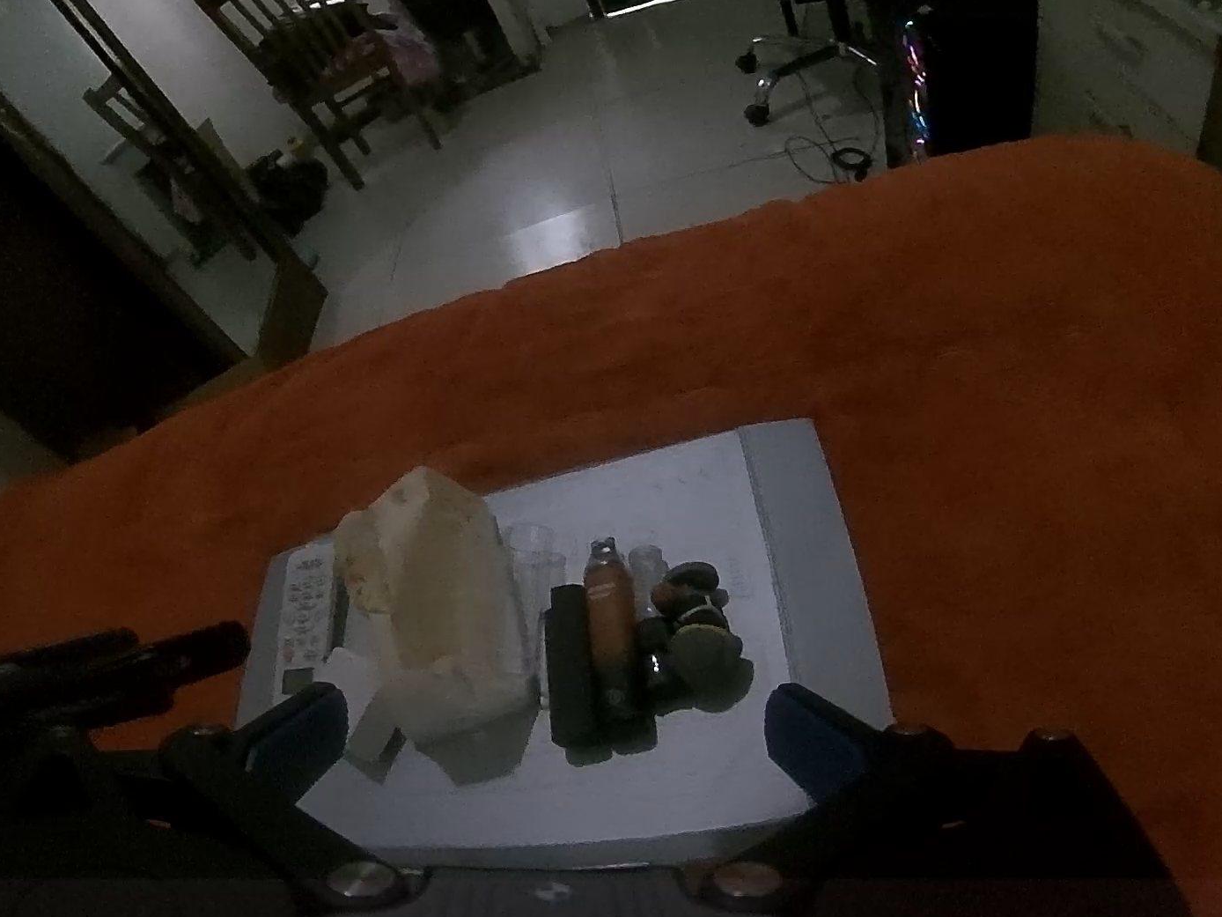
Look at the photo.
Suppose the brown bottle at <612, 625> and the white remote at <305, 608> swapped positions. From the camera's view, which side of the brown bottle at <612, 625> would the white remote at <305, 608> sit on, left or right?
right

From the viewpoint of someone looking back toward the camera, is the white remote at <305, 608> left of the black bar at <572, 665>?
no

